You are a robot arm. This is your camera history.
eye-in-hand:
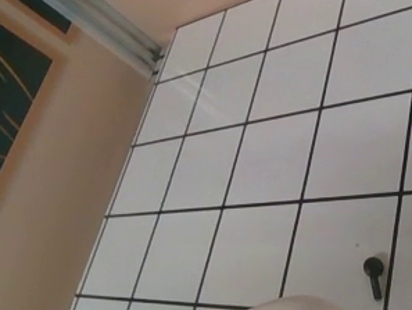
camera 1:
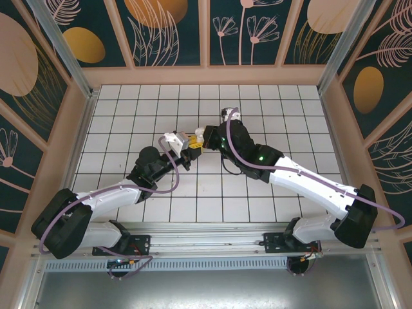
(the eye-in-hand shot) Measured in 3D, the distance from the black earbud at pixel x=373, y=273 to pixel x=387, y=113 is 14.9 cm.
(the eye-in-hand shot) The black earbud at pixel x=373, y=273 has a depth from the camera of 39.7 cm.
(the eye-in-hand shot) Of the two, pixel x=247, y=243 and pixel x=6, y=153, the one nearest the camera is pixel x=247, y=243.
